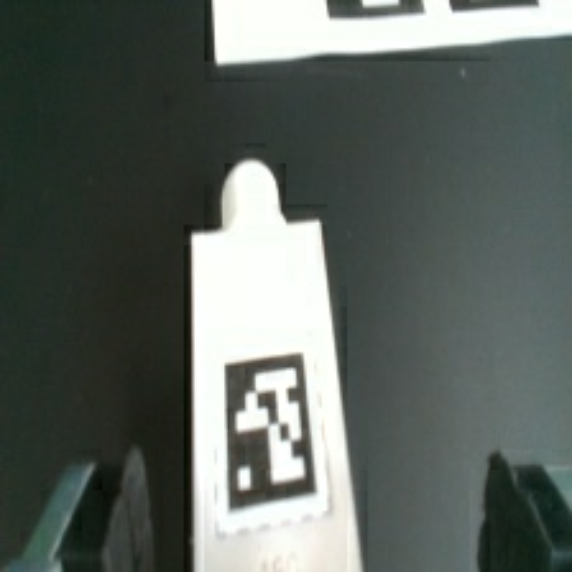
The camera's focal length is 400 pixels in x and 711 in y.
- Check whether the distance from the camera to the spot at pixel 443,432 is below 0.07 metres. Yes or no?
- no
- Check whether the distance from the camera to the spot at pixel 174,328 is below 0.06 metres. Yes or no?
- no
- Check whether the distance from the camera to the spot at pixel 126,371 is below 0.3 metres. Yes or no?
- yes
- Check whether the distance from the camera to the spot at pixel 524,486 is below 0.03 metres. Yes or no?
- no
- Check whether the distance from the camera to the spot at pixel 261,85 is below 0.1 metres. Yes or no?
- no
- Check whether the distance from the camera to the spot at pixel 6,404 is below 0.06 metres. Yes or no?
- no
